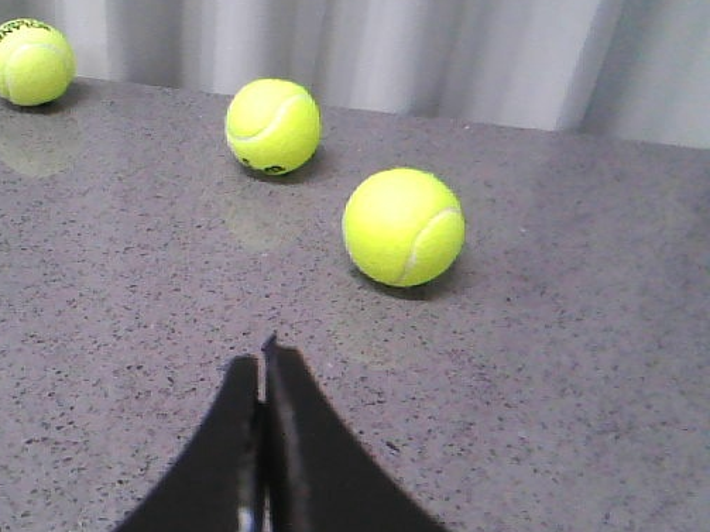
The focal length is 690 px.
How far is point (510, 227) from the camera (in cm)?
46.5
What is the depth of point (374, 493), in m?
0.07
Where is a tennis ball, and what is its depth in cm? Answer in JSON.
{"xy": [404, 223], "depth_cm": 36.6}
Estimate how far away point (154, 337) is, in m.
0.35
